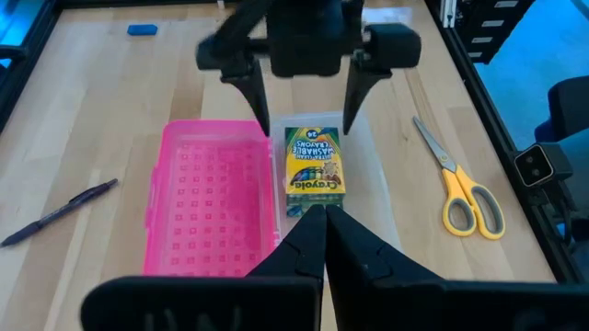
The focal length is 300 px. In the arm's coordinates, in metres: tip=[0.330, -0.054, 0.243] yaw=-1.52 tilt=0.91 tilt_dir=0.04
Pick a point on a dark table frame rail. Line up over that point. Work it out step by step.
Dark table frame rail: pixel (567, 275)
Where the gripper would land: (304, 310)
Error right in the image ≈ 0.302 m
Error up in the image ≈ 0.036 m
Image right, in the arm's axes = (cos(yaw), sin(yaw)) = (cos(-1.52), sin(-1.52)) = (0.051, -0.999)
Image up, in the arm's axes = (-sin(yaw), cos(yaw)) = (0.999, 0.051)
Move = error right × image right + error up × image up = 0.302 × (0.051, -0.999) + 0.036 × (0.999, 0.051) = (0.051, -0.300) m
New position = tip + move = (0.330, -0.054) + (0.051, -0.300) = (0.381, -0.354) m
Length of the move = √(0.051² + (-0.300)²) = 0.304 m
Lined up before moving (within 0.02 m)? 0.304 ≥ 0.02, so no
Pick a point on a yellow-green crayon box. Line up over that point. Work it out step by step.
Yellow-green crayon box: pixel (314, 152)
Where the gripper would land: (304, 310)
Error right in the image ≈ 0.014 m
Error up in the image ≈ 0.179 m
Image right, in the arm's axes = (cos(yaw), sin(yaw)) = (cos(-1.52), sin(-1.52)) = (0.051, -0.999)
Image up, in the arm's axes = (-sin(yaw), cos(yaw)) = (0.999, 0.051)
Move = error right × image right + error up × image up = 0.014 × (0.051, -0.999) + 0.179 × (0.999, 0.051) = (0.180, -0.005) m
New position = tip + move = (0.330, -0.054) + (0.180, -0.005) = (0.510, -0.059) m
Length of the move = √(0.180² + (-0.005)²) = 0.180 m
Lined up before moving (within 0.02 m)? 0.180 ≥ 0.02, so no
